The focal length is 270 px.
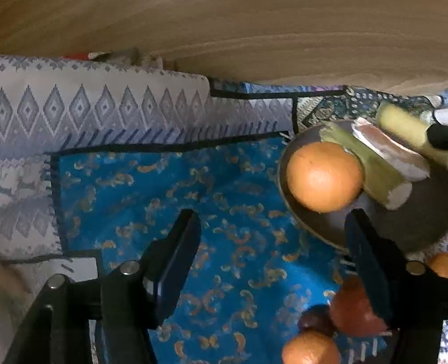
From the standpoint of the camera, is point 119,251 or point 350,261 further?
point 119,251

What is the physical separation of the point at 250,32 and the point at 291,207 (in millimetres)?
186

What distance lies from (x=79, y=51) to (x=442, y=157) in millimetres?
419

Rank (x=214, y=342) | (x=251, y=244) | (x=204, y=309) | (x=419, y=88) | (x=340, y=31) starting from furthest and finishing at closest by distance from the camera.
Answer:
(x=419, y=88) > (x=340, y=31) > (x=251, y=244) > (x=204, y=309) > (x=214, y=342)

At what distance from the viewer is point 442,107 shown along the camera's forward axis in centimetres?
30.3

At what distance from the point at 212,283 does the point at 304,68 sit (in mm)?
255

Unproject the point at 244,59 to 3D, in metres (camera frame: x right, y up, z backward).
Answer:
(0.020, 0.136, -0.281)

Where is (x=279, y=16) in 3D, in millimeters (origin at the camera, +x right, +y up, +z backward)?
(54, 174, -245)

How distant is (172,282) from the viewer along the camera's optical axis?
0.085 m

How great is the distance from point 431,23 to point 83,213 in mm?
465

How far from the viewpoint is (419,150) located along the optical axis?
23.8cm

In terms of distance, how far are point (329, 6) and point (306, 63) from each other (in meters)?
0.076

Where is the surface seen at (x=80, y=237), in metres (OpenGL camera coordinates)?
(-0.132, -0.054, -0.221)

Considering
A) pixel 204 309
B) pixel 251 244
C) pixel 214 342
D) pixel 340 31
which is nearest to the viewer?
pixel 214 342

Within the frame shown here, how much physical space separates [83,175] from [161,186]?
0.236ft

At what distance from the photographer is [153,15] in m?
0.233

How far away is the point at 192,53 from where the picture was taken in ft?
0.886

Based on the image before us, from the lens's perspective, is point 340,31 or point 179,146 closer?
point 179,146

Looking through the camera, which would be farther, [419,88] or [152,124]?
[419,88]

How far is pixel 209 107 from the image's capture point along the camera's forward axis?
0.241 meters

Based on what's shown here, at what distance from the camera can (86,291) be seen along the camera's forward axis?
76 millimetres

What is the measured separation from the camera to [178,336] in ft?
0.603

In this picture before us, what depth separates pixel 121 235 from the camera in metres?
0.236
